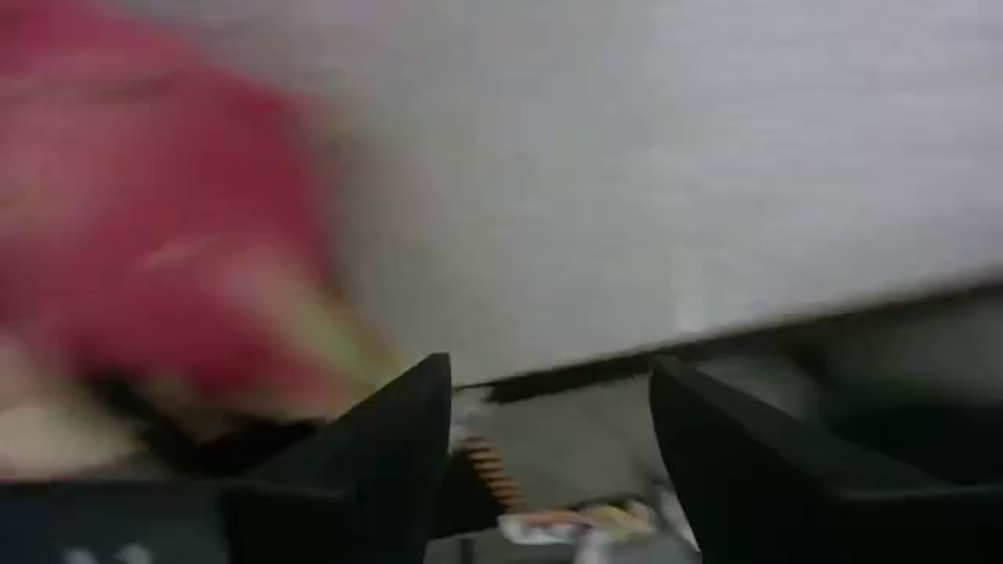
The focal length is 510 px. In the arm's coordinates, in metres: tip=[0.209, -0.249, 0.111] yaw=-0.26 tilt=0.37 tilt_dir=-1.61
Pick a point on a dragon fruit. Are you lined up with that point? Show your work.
Dragon fruit: pixel (157, 268)
Where the gripper would land: (507, 141)
Gap right in the picture ≈ -0.097 m
Gap up in the picture ≈ 0.005 m (measured parallel to the ground, though from here the point appears below the landing spot)
Picture right, in the arm's axes = (cos(yaw), sin(yaw)) = (cos(-0.26), sin(-0.26)) = (0.966, -0.257)
Picture up, in the arm's axes = (-sin(yaw), cos(yaw)) = (0.257, 0.966)
Move = gap right * picture right + gap up * picture up = -0.097 * (0.966, -0.257) + 0.005 * (0.257, 0.966) = (-0.092, 0.030) m
New position = tip + move = (0.209, -0.249) + (-0.092, 0.030) = (0.117, -0.219) m
Distance to move = sqrt((-0.092)^2 + 0.030^2) = 0.097 m
Lined up (within 0.02 m)? 0.097 >= 0.02, so no
